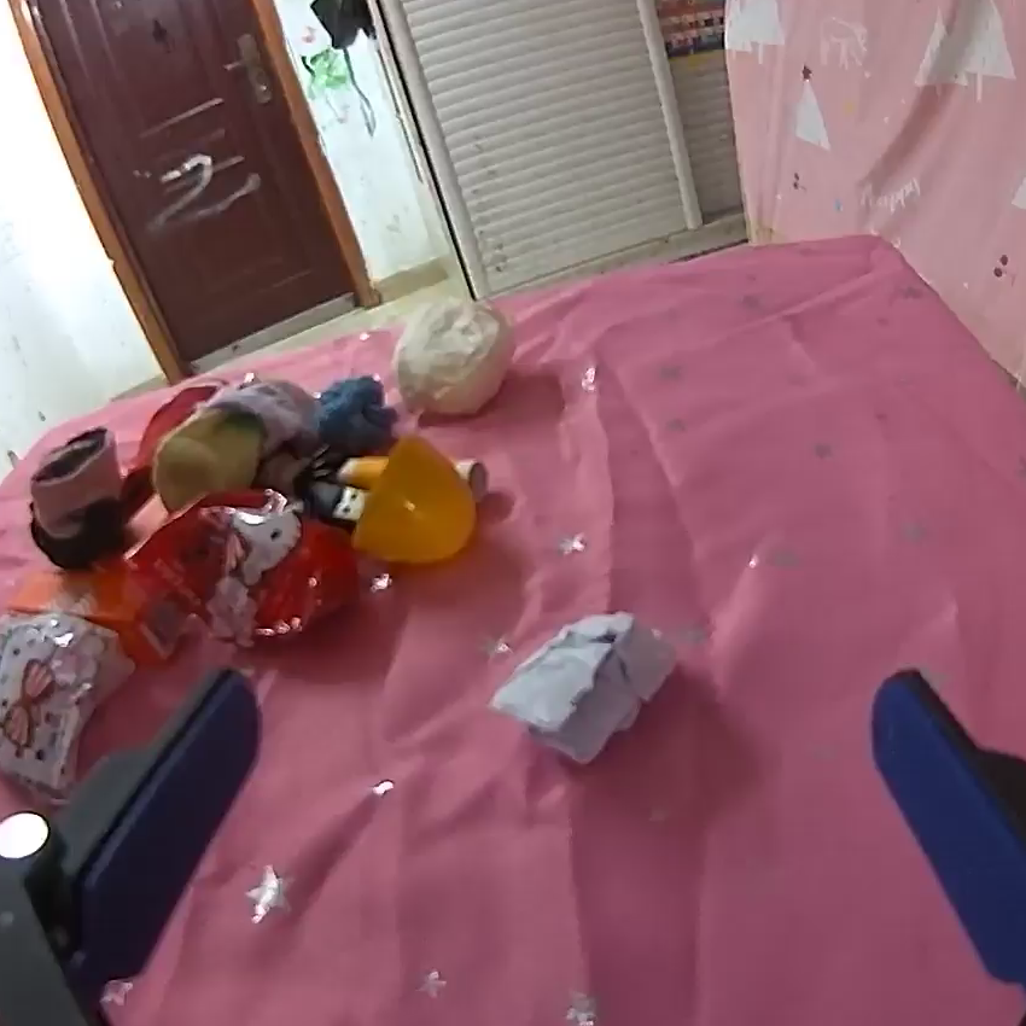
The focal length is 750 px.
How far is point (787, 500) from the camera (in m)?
0.22
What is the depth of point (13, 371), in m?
1.90
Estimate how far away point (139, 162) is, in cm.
220.4
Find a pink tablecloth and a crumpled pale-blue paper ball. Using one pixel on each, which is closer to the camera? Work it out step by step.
Pink tablecloth: at (796, 466), depth ~ 23.6 cm
Crumpled pale-blue paper ball: at (584, 683), depth ~ 15.4 cm
Comparison: 15.4 < 23.6
Answer: crumpled pale-blue paper ball
